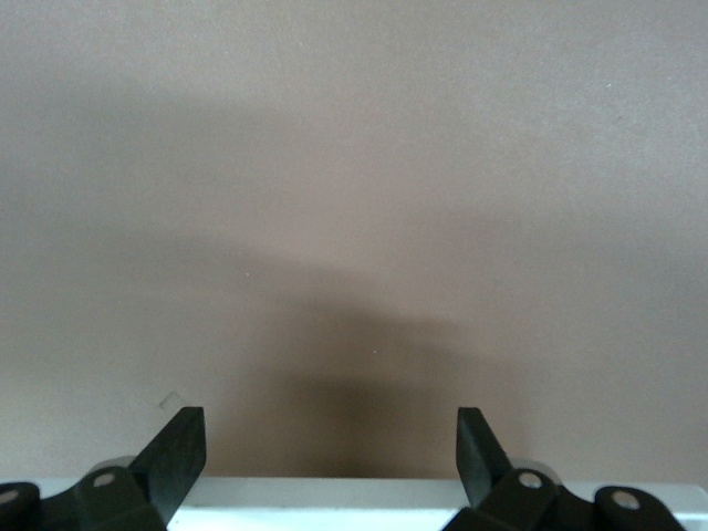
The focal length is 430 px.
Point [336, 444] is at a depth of 314 mm.
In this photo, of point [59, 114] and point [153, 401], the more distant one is point [153, 401].
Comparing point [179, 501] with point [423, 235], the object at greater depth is point [423, 235].
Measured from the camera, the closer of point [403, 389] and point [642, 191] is point [642, 191].
